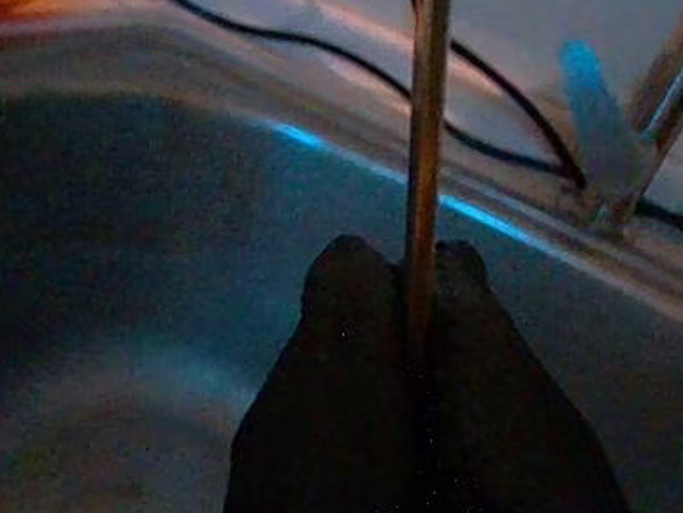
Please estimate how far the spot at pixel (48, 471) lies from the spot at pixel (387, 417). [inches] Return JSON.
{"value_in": 12.8}
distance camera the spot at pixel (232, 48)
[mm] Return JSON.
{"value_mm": 395}
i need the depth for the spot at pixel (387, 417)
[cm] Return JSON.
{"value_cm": 6.3}
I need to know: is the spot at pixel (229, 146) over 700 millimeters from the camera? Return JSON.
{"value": false}
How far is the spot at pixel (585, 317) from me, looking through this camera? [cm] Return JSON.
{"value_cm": 33.2}
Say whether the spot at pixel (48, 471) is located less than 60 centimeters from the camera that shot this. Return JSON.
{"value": true}
